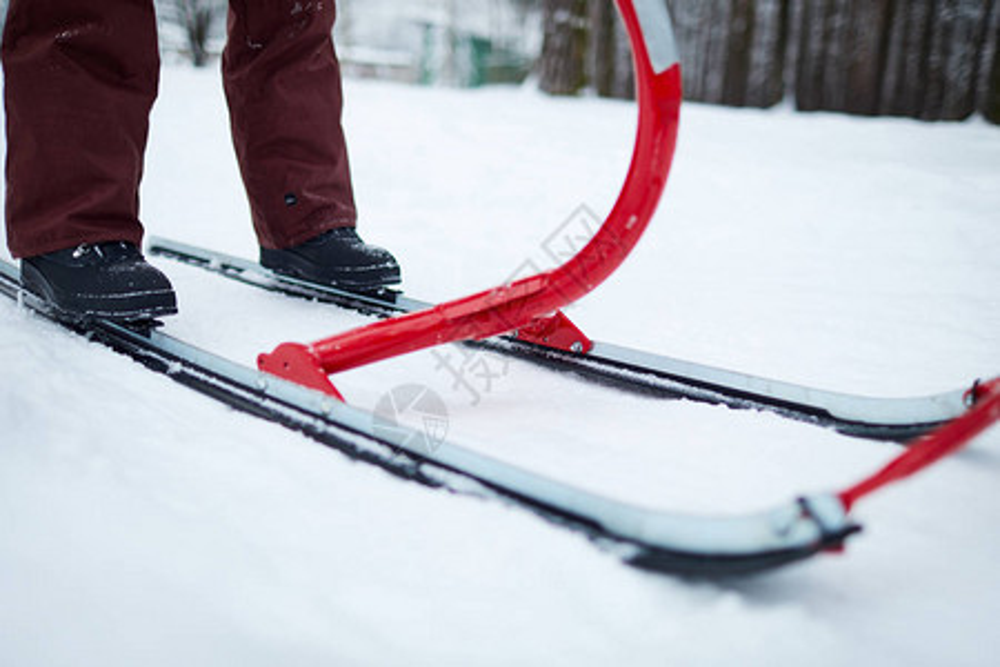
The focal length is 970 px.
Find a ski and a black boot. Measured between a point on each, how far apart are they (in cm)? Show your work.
Ski: pixel (627, 365), depth ≈ 152.3 cm
Black boot: pixel (98, 283), depth ≈ 158.0 cm
Difference in the image plane ≈ 86.8 cm
Depth difference = 158.0 − 152.3 = 5.7 cm
Total distance = √(difference in the image plane² + depth difference²) = √(86.8² + 5.7²) = 87.0 cm
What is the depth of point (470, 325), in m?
1.363
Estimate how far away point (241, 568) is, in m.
1.015
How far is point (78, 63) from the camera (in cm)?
154.1
